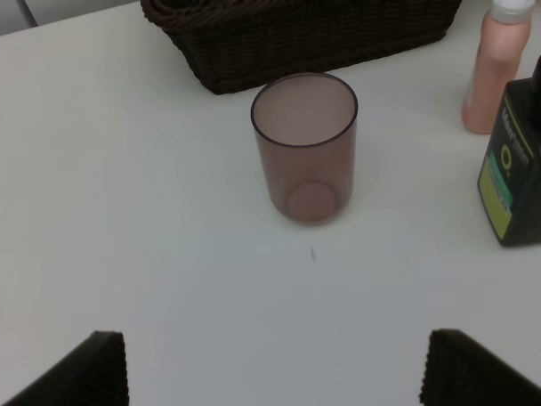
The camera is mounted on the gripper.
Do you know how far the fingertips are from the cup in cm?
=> Approx. 20.9 cm
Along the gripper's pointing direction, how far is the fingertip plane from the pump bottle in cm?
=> Approx. 20.6 cm
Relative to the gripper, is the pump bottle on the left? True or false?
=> False
